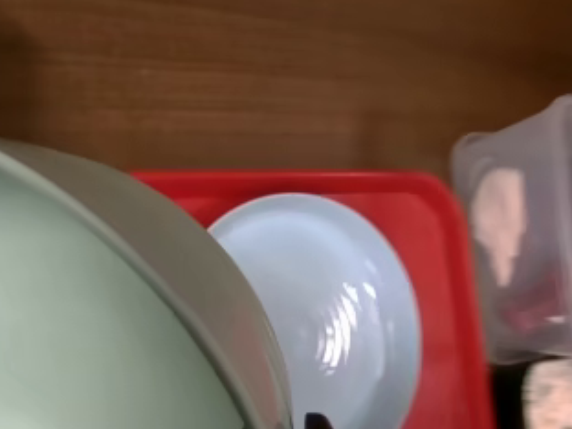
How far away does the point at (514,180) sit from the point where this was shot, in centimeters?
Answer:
Somewhere near 43.4 cm.
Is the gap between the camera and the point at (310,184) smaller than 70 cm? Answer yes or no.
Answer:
Yes.
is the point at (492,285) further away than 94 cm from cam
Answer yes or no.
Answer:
No.
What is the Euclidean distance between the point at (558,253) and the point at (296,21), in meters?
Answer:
The distance is about 0.239 m.
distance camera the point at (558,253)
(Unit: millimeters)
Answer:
Roughly 384 mm from the viewpoint.
